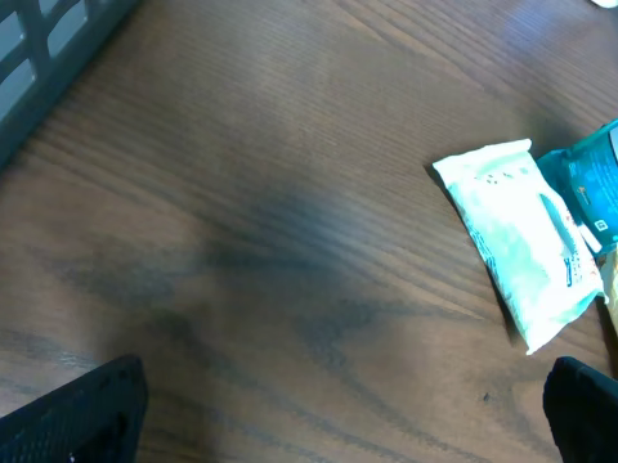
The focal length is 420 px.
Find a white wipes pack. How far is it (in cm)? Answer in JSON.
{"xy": [513, 210], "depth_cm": 24.2}
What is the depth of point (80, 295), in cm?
17.1
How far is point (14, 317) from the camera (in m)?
0.16
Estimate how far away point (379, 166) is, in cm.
25.3
